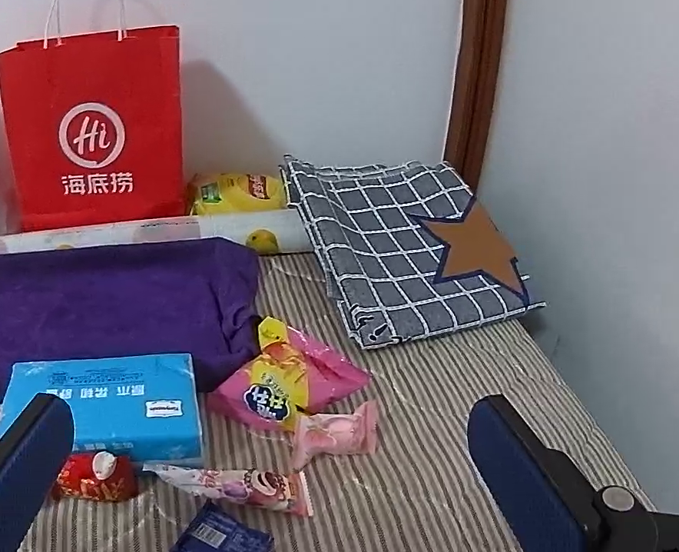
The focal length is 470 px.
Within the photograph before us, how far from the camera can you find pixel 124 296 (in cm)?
48.8

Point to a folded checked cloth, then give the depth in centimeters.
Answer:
[402, 244], 59.2 centimeters

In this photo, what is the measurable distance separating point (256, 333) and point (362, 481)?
17.1cm

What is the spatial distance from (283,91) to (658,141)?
518 millimetres

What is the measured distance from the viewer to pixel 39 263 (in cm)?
48.2

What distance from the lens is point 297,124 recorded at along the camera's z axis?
70.1cm

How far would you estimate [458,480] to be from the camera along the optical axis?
36.0 centimetres

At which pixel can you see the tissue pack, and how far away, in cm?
(104,404), 30.3 cm

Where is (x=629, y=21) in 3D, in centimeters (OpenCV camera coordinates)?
(35.5, -28.9, 42.2)

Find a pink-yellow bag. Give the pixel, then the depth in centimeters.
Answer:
(287,382), 36.1 centimeters

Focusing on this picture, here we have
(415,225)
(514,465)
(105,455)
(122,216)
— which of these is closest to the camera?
(514,465)

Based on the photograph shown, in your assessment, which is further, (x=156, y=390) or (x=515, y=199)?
(x=515, y=199)

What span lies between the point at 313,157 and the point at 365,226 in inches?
7.88

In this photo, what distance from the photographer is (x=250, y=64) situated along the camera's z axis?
628 millimetres

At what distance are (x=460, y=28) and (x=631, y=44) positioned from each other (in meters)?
0.33

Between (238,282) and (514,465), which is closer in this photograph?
(514,465)

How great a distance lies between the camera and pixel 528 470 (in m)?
0.08

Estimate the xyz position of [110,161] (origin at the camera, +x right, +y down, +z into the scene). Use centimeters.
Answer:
(-27.6, -14.0, 51.7)

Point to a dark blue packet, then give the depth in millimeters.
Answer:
(222,547), 272 millimeters

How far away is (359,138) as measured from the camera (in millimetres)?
750

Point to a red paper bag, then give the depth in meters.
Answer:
(91, 132), 0.490 meters

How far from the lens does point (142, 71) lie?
0.47 metres

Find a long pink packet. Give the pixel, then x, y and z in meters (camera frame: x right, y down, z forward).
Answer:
[237, 486], at (-0.067, 0.146, 0.301)
